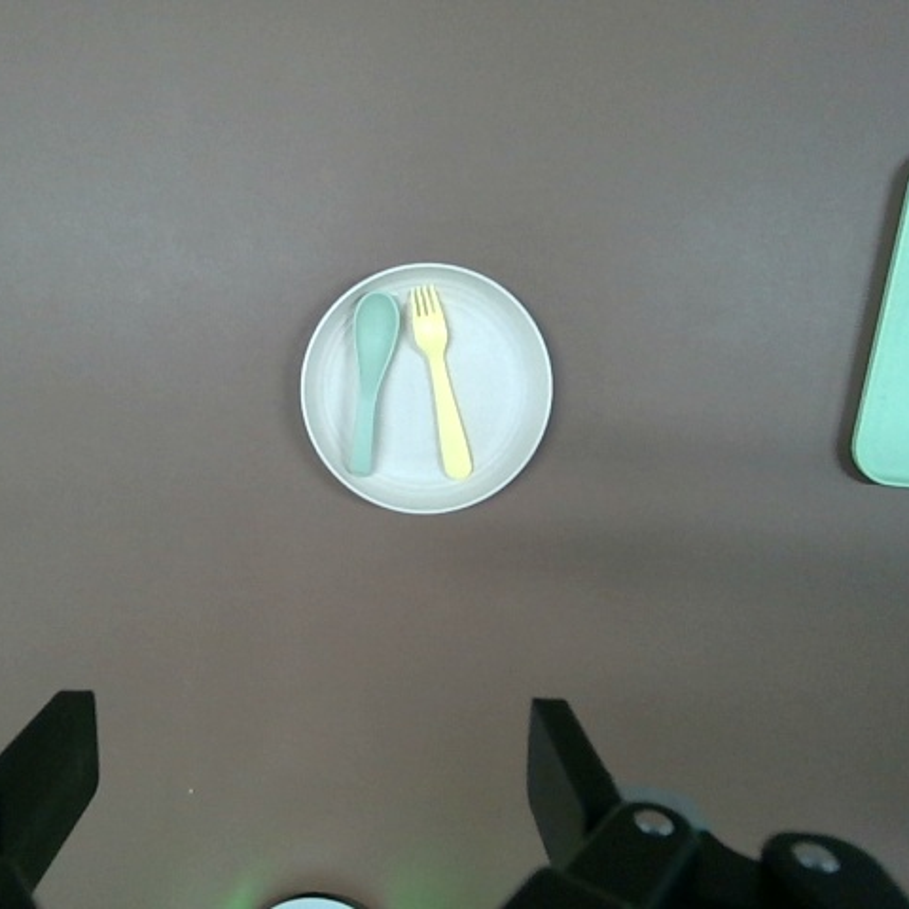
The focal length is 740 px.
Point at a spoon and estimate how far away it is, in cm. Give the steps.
Pixel: (377, 313)
Opposite edges: (371, 469), (378, 293)
Span in pixels = √((378 - 371)² + (469 - 293)²) = 176 px
Real span ≈ 14.4 cm
Distance = focal length × real span / span in pixels = 740 × 14.4 / 176 = 60.5 cm
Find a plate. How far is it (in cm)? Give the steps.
Pixel: (499, 364)
Opposite edges: (302, 389), (552, 389)
Span in pixels = 552 - 302 = 250 px
Real span ≈ 20.2 cm
Distance = focal length × real span / span in pixels = 740 × 20.2 / 250 = 59.8 cm
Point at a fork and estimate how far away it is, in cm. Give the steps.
Pixel: (427, 320)
Opposite edges: (421, 286), (459, 477)
Span in pixels = √((459 - 421)² + (477 - 286)²) = 195 px
Real span ≈ 15.8 cm
Distance = focal length × real span / span in pixels = 740 × 15.8 / 195 = 60.0 cm
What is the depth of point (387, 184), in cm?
57.9
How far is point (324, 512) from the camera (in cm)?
63.0
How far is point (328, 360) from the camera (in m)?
0.601
